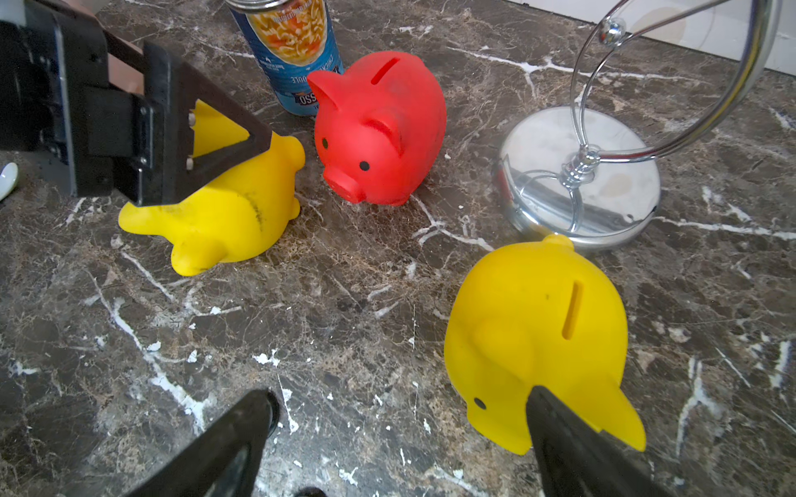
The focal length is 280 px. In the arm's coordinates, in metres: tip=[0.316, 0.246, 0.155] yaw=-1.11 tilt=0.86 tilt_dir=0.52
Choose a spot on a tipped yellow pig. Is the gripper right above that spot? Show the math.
Tipped yellow pig: pixel (228, 214)
Going straight down, the gripper lands at: (409, 386)
Offset right in the picture ~ -0.126 m
Offset up in the picture ~ 0.105 m
Picture right, in the arm's axes = (cos(yaw), sin(yaw)) = (cos(-1.11), sin(-1.11)) = (0.445, -0.896)
Picture up, in the arm's axes = (-sin(yaw), cos(yaw)) = (0.896, 0.445)
Move = offset right * picture right + offset up * picture up = -0.126 * (0.445, -0.896) + 0.105 * (0.896, 0.445) = (0.038, 0.160) m
New position = tip + move = (0.316, 0.246) + (0.038, 0.160) = (0.354, 0.406) m
Distance to move = sqrt(0.038**2 + 0.160**2) = 0.164 m
Lined up (within 0.02 m)? 0.164 >= 0.02, so no
